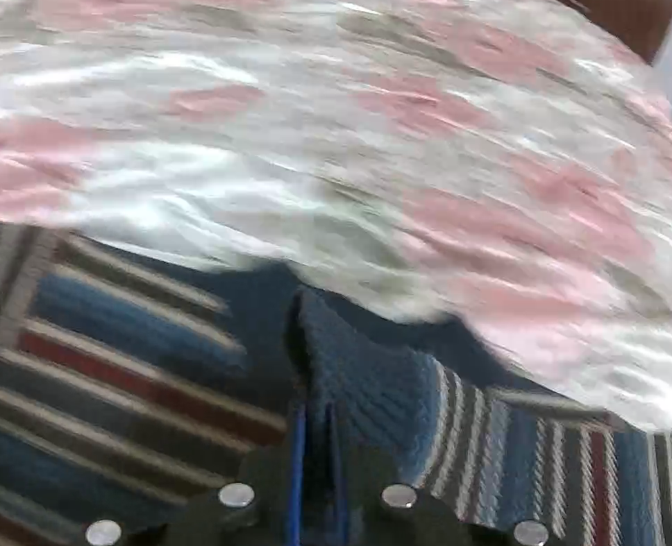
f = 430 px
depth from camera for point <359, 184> Point <359, 184> is at a depth of 34.4 cm.
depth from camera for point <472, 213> Point <472, 213> is at a depth of 37.2 cm.
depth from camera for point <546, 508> Point <546, 508> is at a depth of 19.5 cm.
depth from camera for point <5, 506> Point <5, 506> is at a depth of 13.5 cm.
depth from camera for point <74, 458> Point <74, 458> is at a depth of 16.6 cm.
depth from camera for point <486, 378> Point <486, 378> is at a depth of 26.5 cm.
